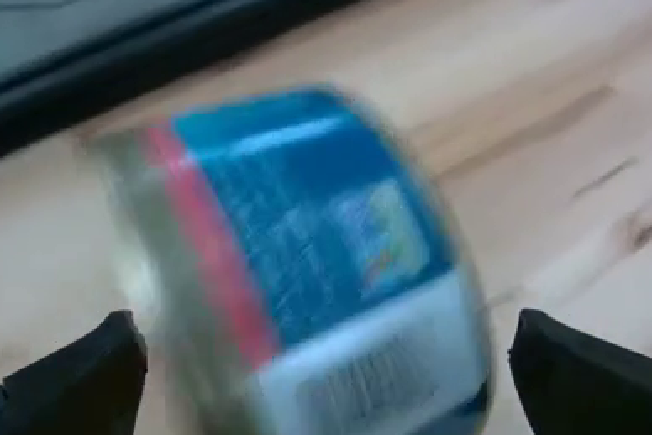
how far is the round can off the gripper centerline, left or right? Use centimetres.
left: 0.7
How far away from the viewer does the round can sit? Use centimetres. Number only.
7.0
